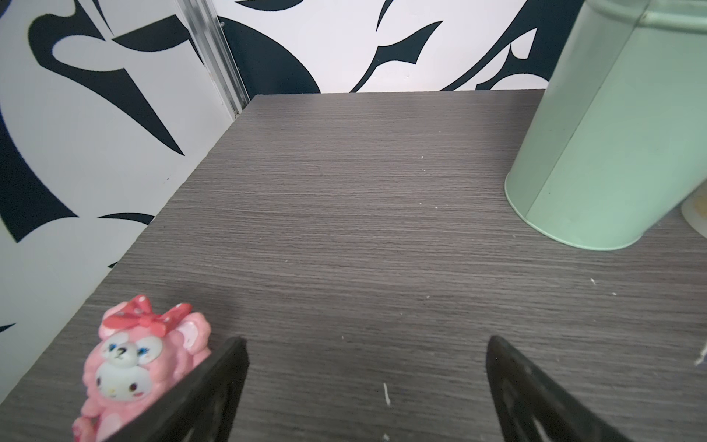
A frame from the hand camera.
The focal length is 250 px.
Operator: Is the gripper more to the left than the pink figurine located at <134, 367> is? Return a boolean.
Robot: false
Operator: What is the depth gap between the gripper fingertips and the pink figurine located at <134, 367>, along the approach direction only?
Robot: 0.6 in
